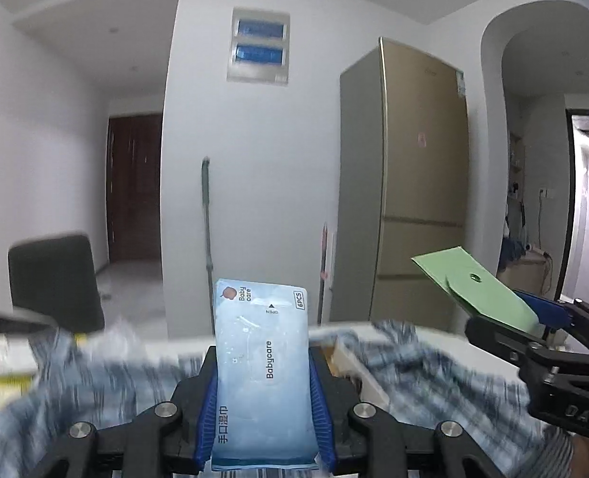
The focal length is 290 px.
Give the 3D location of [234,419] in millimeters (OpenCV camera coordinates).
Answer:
(-19, 60, 83)

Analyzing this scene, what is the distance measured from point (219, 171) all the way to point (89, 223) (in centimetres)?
262.4

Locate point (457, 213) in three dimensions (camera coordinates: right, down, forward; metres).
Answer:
(0.802, -0.148, 1.283)

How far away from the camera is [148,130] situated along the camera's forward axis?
3565 mm

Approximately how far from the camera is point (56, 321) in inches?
31.42

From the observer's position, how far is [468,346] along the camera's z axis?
59.0 centimetres

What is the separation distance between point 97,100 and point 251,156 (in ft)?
10.032

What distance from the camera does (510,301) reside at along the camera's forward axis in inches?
6.43

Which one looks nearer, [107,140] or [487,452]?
[487,452]

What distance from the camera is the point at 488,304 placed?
155 millimetres

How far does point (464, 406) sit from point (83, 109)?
3896mm

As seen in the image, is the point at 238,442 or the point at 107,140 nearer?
the point at 238,442

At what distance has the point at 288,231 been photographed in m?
1.590

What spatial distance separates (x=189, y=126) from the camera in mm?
1365

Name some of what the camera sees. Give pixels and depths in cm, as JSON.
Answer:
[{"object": "cardboard box", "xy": [354, 369], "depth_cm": 44.2}, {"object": "plaid cloth", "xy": [83, 415], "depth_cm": 25.3}, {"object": "pouch", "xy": [476, 291], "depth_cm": 16.5}, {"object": "light blue Babycare wipes pack", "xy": [260, 377], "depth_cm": 9.4}, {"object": "dark chair", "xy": [55, 286], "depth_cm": 78.8}, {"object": "tall fridge", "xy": [404, 186], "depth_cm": 117.5}]

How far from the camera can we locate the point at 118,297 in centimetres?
255.7

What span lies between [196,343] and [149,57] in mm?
3038

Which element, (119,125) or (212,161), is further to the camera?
(119,125)
